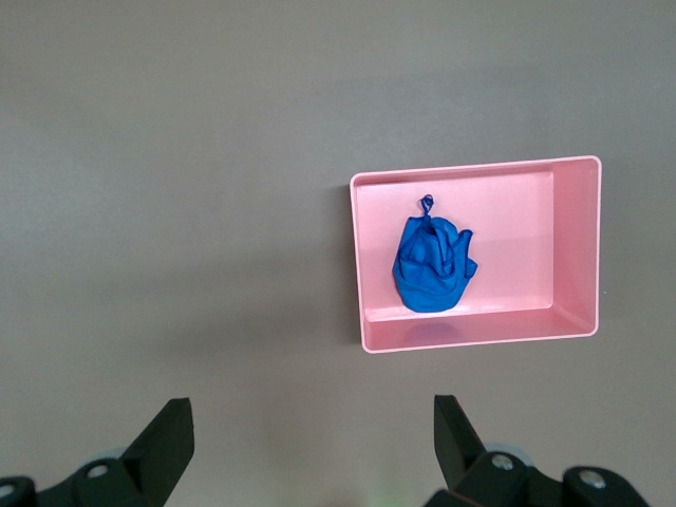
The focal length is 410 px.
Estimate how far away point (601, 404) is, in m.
0.67
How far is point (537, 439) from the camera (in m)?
0.68
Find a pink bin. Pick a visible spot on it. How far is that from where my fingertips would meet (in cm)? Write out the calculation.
Where the fingertips would meet: pixel (313, 403), depth ≈ 16.4 cm
Pink bin: pixel (531, 213), depth ≈ 61.8 cm
Ahead = object depth − fingertip depth = 61.8 − 16.4 = 45.4 cm
Right of the fingertips ≈ 30.1 cm
Down from the fingertips ≈ -12.2 cm
Total distance = √(ahead² + right² + down²) = √(45.4² + 30.1² + (-12.2)²) = 55.8 cm
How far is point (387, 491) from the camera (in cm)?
69.6
